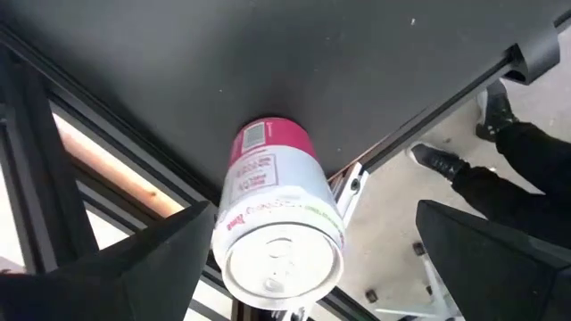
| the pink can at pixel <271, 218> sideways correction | Left: 18 mm |
